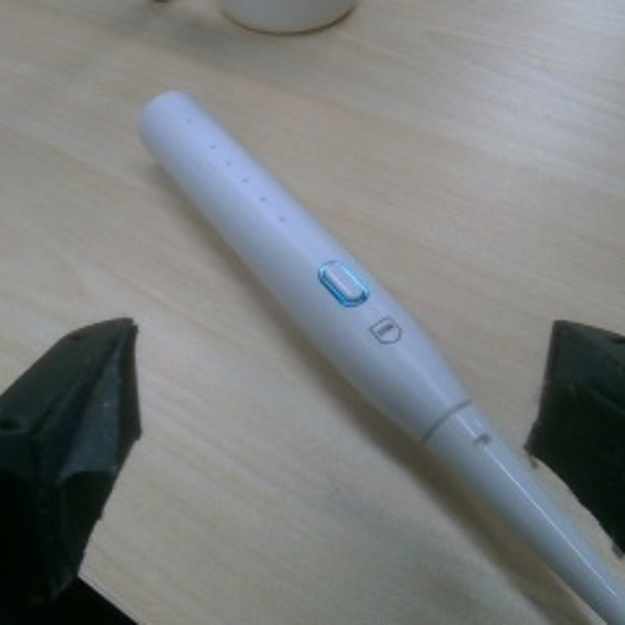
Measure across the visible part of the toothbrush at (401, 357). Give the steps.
True size ≈ 2.2 cm
Opposite edges: (362, 395), (425, 336)
Size in the image = sqrt((425 - 362)^2 + (395 - 336)^2) = 86 px
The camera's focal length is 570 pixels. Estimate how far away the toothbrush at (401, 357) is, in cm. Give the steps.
Depth = focal length * true size / size in the image = 570 * 2.2 / 86 = 14.6 cm
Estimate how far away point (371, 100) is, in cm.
23.6
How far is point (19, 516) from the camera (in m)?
0.066
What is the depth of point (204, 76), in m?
0.249
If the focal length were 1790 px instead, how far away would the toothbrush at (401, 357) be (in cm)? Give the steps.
Depth = focal length * true size / size in the image = 1790 * 2.2 / 86 = 45.8 cm
